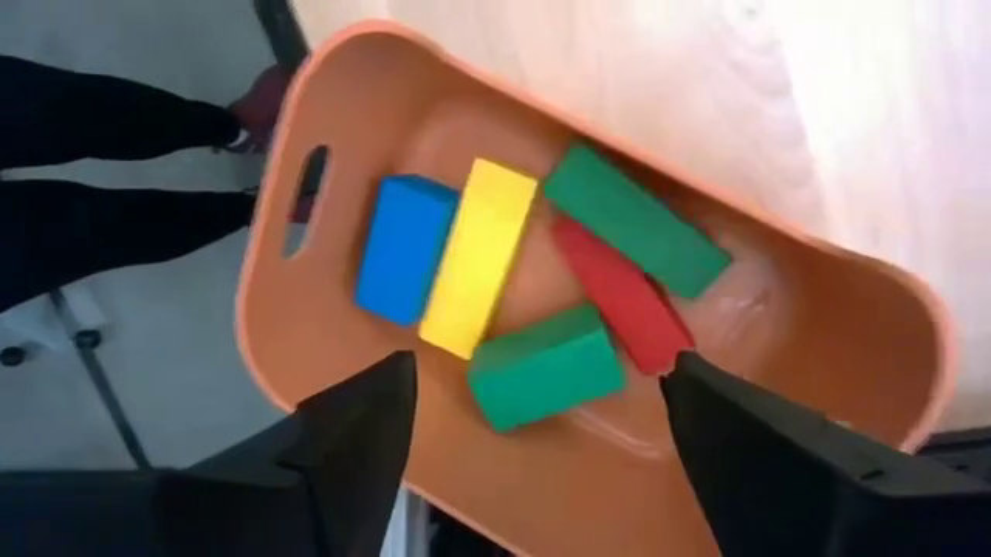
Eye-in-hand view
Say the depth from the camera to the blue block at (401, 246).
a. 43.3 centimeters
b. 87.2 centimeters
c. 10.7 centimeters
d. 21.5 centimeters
d
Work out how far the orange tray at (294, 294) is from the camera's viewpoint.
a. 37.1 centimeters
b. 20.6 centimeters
b
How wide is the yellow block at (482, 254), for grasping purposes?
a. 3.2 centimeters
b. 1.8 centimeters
a
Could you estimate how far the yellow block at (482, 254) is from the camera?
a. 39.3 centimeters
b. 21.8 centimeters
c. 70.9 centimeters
b
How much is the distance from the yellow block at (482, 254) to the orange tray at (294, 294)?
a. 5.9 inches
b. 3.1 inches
b
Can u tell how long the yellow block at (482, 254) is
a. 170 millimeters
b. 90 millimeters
b
